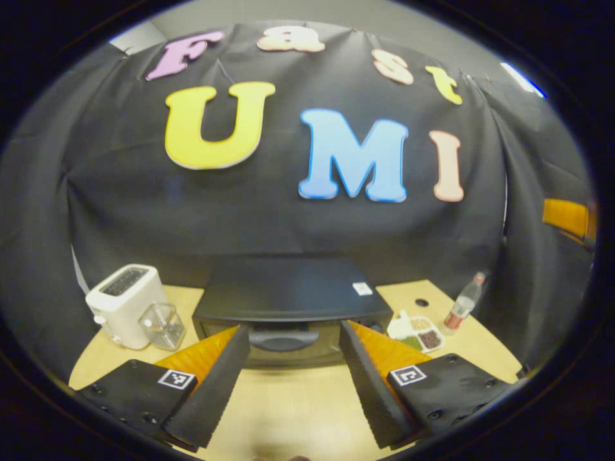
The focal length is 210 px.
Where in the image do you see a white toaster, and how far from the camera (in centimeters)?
[125, 304], 27.9 centimeters

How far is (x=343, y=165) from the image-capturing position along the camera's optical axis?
1.965 ft

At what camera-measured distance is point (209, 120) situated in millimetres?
491

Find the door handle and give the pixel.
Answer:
(283, 337)

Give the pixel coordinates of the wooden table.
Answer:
(288, 403)

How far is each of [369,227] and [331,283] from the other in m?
0.36

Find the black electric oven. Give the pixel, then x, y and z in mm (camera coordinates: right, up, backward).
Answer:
(288, 298), at (-31, -133, -335)

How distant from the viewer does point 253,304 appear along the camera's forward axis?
0.31 meters

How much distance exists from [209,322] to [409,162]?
0.75 m

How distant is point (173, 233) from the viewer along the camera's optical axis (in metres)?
0.58

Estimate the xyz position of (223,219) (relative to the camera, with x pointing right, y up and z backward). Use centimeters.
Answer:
(-26.0, 4.1, -59.5)

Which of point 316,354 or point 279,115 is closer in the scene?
point 316,354

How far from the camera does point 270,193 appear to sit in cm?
59.4

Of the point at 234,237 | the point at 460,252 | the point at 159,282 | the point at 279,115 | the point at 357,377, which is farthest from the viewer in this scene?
the point at 460,252

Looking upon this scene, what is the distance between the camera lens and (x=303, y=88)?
50.3cm

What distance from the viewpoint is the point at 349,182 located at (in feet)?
2.03

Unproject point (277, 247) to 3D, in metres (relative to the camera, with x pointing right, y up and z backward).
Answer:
(-0.098, -0.062, -0.653)

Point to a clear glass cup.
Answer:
(164,323)

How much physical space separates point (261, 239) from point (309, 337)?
0.42 meters

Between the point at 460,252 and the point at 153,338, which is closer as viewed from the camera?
the point at 153,338

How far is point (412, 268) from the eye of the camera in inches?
30.13

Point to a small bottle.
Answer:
(462, 308)

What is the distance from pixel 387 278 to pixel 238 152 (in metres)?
0.75
